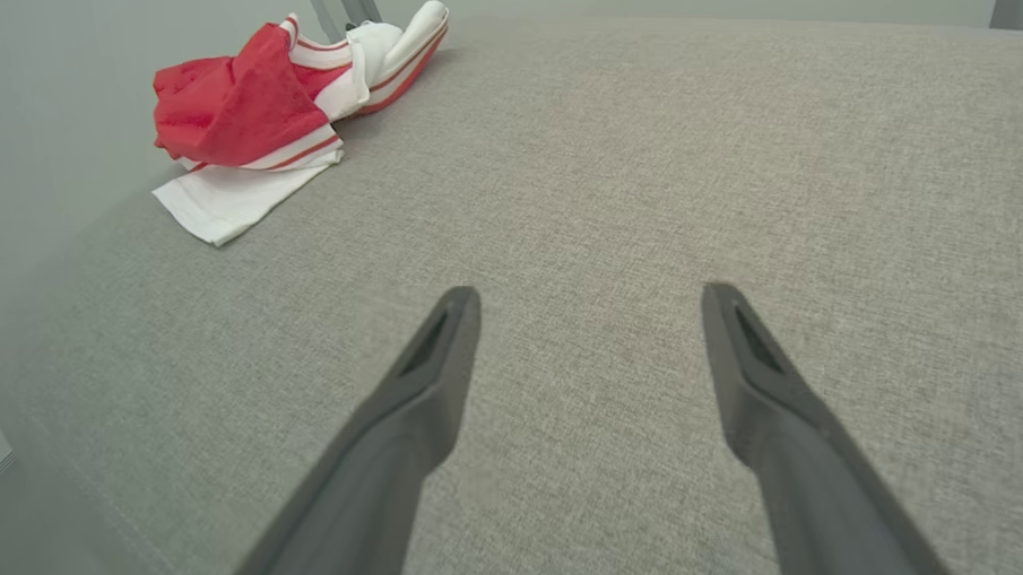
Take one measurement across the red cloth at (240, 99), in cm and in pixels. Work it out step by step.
Physical span ≈ 10.8 cm
Edge pixels: (157, 137), (313, 68)
Span in the image = √((313 − 157)² + (137 − 68)²) = 171 px
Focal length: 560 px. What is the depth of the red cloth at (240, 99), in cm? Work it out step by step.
Depth = focal length × physical span ÷ span in the image = 560 × 10.8 ÷ 171 = 35.4 cm
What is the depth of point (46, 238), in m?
0.640
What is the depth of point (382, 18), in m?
1.040
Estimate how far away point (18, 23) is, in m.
0.586
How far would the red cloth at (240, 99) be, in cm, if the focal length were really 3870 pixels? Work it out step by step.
Depth = focal length × physical span ÷ span in the image = 3870 × 10.8 ÷ 171 = 244.4 cm
